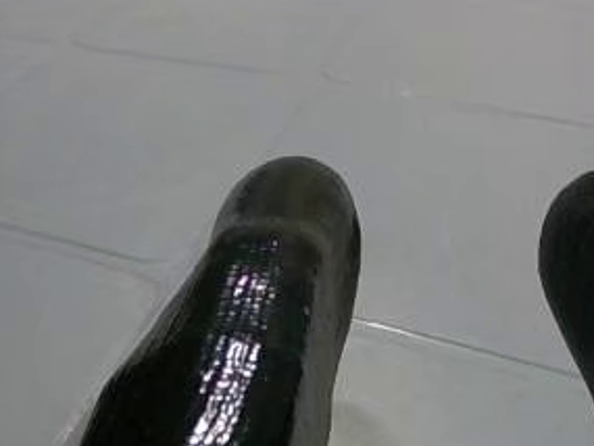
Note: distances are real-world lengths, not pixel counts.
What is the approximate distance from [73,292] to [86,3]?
22.4cm

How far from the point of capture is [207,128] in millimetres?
280

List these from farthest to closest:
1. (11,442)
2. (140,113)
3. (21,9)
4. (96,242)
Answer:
(21,9), (140,113), (96,242), (11,442)

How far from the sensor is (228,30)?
35.6cm

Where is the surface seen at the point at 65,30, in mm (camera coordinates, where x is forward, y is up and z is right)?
(369, 83, -98)

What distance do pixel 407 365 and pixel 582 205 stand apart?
93 mm

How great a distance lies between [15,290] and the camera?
0.216 metres

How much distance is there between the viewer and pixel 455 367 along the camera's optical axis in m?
0.180

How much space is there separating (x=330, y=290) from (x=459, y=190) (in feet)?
0.540

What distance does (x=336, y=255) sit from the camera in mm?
85

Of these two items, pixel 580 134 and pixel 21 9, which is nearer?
pixel 580 134

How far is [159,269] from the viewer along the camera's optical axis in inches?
8.57

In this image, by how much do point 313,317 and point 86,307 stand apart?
14.5 cm

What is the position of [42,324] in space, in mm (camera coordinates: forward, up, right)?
(204, -22, -57)

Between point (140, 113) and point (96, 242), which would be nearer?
point (96, 242)

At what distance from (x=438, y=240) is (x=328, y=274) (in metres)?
0.141

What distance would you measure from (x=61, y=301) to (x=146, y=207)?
41 mm

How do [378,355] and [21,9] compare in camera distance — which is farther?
[21,9]

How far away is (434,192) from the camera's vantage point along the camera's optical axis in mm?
237

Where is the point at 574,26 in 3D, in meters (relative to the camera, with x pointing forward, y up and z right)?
(0.333, 0.080, 0.114)

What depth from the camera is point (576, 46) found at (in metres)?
0.314

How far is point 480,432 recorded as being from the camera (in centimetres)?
16.6

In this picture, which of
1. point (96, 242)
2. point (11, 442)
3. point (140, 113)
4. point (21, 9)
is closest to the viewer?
point (11, 442)
